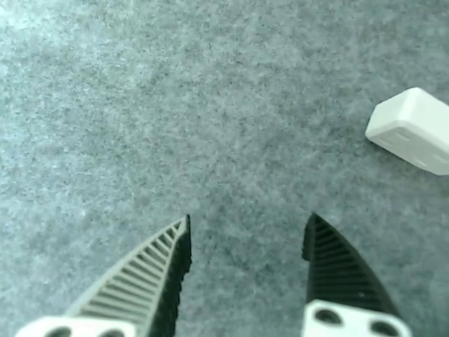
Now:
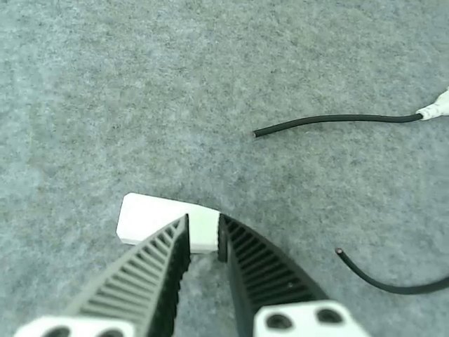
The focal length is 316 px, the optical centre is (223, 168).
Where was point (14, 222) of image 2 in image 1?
[270, 89]
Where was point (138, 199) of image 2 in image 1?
[418, 98]
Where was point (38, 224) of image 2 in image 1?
[290, 97]
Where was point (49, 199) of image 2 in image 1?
[302, 77]
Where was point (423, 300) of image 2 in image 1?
out of view
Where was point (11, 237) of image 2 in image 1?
[266, 102]
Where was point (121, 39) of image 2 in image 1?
out of view
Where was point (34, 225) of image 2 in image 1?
[286, 97]
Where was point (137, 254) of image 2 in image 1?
on the gripper
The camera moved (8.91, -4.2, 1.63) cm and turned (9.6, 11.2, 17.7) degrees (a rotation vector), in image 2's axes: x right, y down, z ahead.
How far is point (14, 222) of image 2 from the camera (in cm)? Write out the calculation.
Same point in image 1: (270, 89)
Lens distortion: small
Corrected for the turn = (270, 89) rotated by (-9.6, -11.2, -17.7) degrees = (191, 142)
Disparity in x = 191 − 14 = 177 px
Pixels from centre = 191 − 223 = -32 px
Depth = (focal length × move right − pixels from centre × move ahead) ÷ disparity = (316 × 8.91 − (-32) × 1.63) ÷ 177 = (2815.56 − (-52.16)) ÷ 177 = 2867.72 ÷ 177 = 16.2 cm
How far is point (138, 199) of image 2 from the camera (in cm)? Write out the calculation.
Same point in image 1: (418, 98)
Lens distortion: small
Corrected for the turn = (418, 98) rotated by (-9.6, -11.2, -17.7) degrees = (319, 115)
Disparity in x = 319 − 138 = 181 px
Pixels from centre = 319 − 223 = 96 px
Depth = (focal length × move right − pixels from centre × move ahead) ÷ disparity = (316 × 8.91 − 96 × 1.63) ÷ 181 = (2815.56 − 156.48) ÷ 181 = 2659.08 ÷ 181 = 14.7 cm
